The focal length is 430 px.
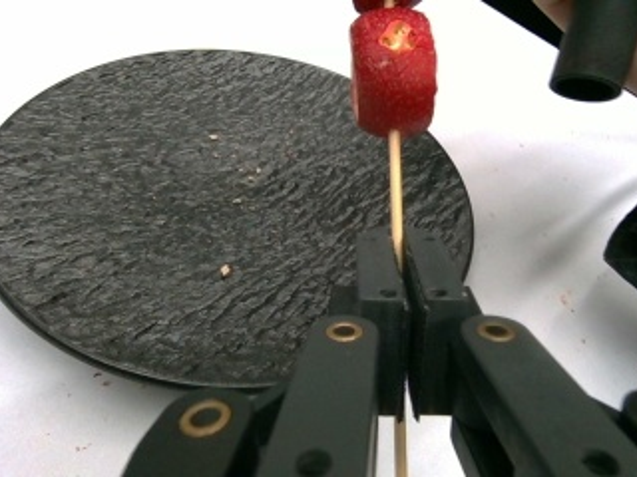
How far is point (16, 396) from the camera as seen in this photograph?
0.143m

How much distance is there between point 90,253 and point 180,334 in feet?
0.161

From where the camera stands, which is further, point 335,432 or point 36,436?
point 36,436

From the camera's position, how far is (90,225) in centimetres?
17.3

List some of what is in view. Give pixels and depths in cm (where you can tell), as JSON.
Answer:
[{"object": "thin wooden skewer", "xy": [393, 187]}, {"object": "red fruit chunk", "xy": [393, 68], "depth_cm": 9.5}, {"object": "round black slate plate", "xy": [128, 199], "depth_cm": 18.8}]

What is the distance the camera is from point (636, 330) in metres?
0.201

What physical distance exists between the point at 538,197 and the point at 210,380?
22.3cm

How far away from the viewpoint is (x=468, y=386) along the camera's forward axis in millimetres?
68

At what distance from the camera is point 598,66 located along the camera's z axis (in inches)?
5.20

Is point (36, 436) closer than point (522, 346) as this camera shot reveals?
No

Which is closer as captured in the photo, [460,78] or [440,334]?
[440,334]

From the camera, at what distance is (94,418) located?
142 mm

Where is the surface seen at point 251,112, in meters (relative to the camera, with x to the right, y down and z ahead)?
(-0.037, -0.070, 0.244)

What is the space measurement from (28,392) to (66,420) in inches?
0.64

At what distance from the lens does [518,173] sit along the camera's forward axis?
272 millimetres

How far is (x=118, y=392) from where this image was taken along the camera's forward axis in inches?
5.83

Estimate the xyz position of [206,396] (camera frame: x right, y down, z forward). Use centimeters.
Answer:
(-1.6, 2.3, 6.3)

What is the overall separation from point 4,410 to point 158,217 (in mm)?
83
